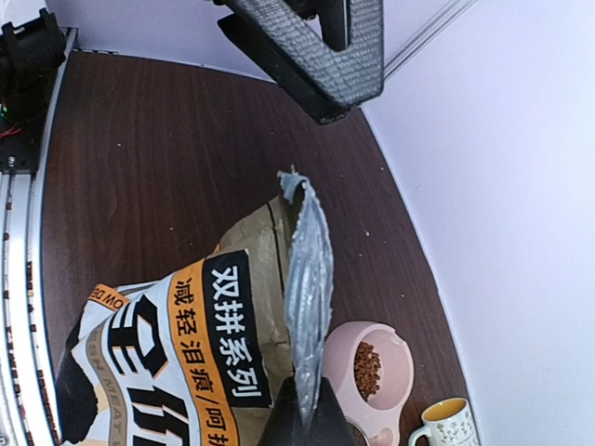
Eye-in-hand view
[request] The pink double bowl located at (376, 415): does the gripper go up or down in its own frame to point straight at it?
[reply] down
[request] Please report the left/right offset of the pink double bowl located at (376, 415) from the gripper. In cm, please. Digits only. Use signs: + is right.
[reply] 9.9
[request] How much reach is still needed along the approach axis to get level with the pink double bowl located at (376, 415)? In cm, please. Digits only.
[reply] 16.4
